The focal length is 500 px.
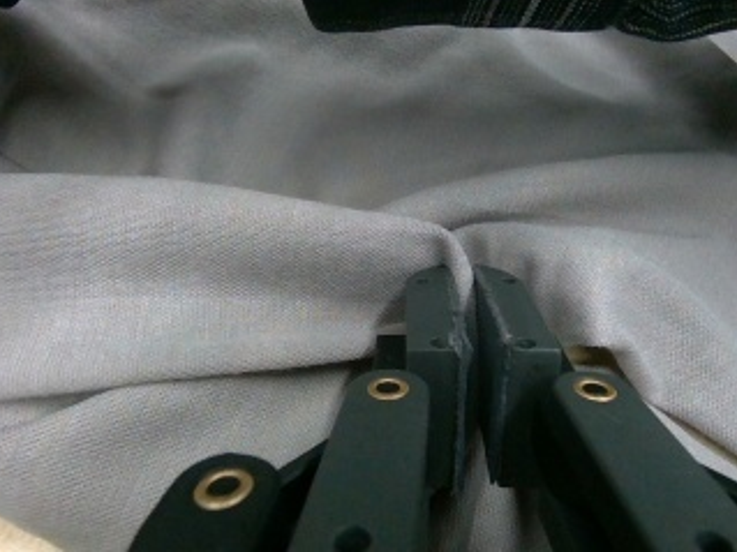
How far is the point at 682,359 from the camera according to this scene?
0.09m

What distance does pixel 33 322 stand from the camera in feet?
0.33

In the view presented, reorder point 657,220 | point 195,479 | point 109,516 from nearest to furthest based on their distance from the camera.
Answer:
point 195,479 → point 109,516 → point 657,220

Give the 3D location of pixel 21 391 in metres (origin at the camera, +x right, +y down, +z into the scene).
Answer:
(-0.061, 0.021, 0.095)

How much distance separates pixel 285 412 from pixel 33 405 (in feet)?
0.15

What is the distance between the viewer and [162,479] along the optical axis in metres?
0.09

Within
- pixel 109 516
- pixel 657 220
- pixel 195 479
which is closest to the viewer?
pixel 195 479

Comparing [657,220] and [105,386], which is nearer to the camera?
[105,386]

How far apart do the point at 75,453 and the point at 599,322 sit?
97mm

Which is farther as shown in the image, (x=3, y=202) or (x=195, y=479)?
(x=3, y=202)

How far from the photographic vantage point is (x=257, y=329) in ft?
0.33

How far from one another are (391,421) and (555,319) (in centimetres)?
5.0

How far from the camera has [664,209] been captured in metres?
0.12

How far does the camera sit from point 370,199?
0.451 ft

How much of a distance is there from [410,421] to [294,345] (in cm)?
4.1

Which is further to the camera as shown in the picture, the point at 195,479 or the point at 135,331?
the point at 135,331

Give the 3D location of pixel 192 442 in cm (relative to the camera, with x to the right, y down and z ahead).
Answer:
(-3.2, 3.0, 9.4)

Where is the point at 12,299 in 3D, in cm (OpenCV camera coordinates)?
(-6.7, 0.4, 10.1)

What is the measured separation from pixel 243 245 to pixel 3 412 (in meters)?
0.05

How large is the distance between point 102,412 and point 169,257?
0.03 m

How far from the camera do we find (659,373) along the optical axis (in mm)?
90

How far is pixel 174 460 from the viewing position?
9.3cm

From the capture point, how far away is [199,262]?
0.329 feet
